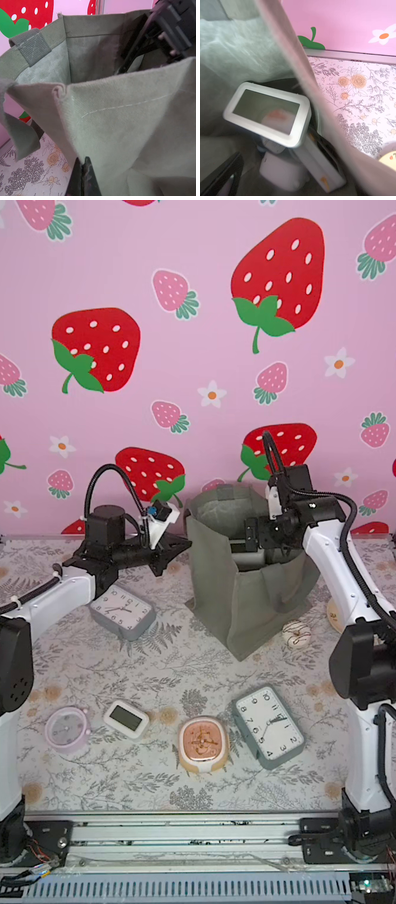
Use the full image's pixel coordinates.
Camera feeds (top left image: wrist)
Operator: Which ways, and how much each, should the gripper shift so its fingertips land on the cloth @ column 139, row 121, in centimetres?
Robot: To get to the cloth @ column 139, row 121: 5 centimeters right, 2 centimeters up and 2 centimeters forward.
